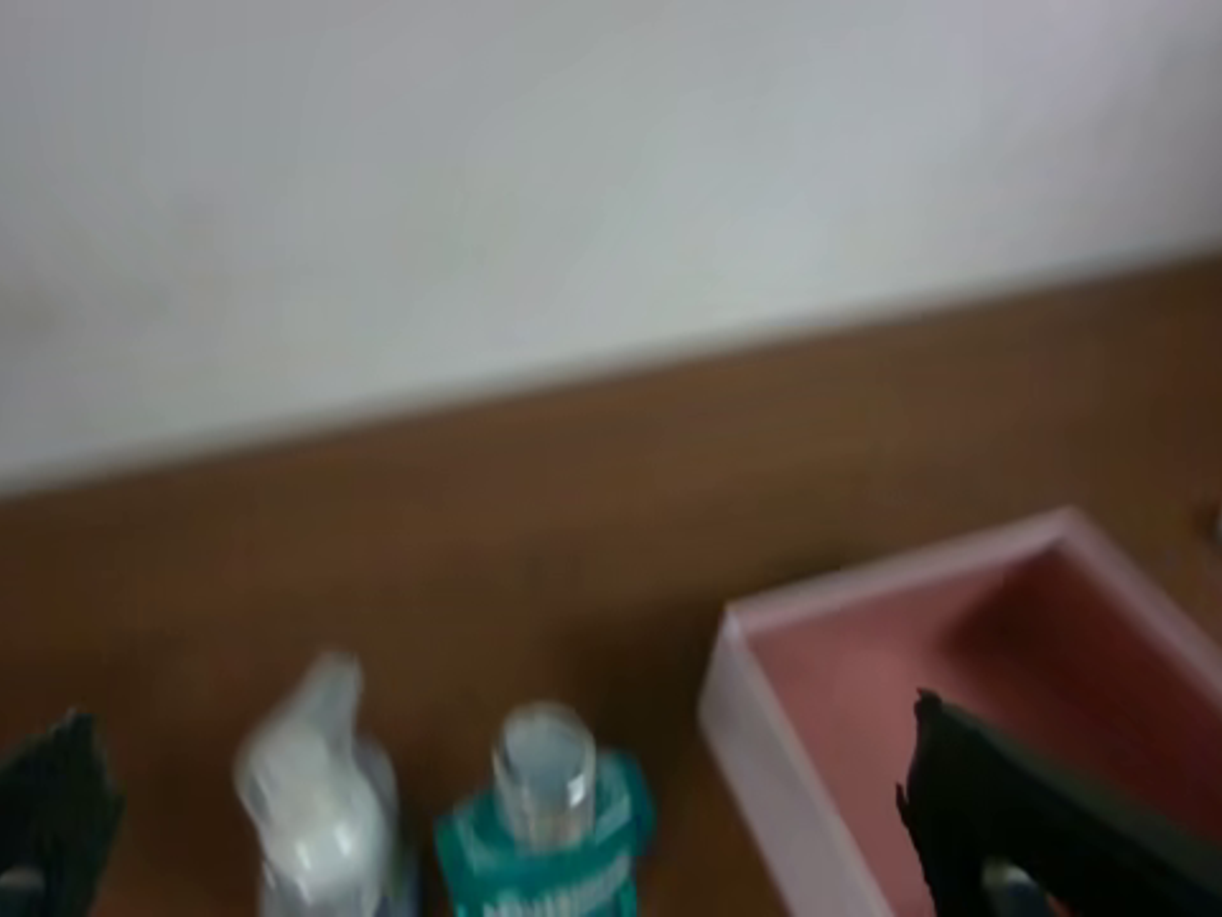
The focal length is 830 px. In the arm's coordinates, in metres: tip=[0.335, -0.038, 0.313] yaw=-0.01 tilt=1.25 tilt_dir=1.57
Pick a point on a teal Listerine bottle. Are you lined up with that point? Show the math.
Teal Listerine bottle: at (540, 844)
Going straight down, the gripper lands: below the image
Offset right in the image ≈ 0.001 m
Offset up in the image ≈ 0.058 m
Image right, in the arm's axes = (cos(yaw), sin(yaw)) = (cos(-0.01), sin(-0.01)) = (1.000, -0.010)
Image up, in the arm's axes = (-sin(yaw), cos(yaw)) = (0.010, 1.000)
Move = offset right × image right + offset up × image up = 0.001 × (1.000, -0.010) + 0.058 × (0.010, 1.000) = (0.002, 0.058) m
Goal = tip + move = (0.335, -0.038) + (0.002, 0.058) = (0.337, 0.020) m
Length of the move = √(0.002² + 0.058²) = 0.058 m
Lined up (within 0.02 m)? 0.058 ≥ 0.02, so no
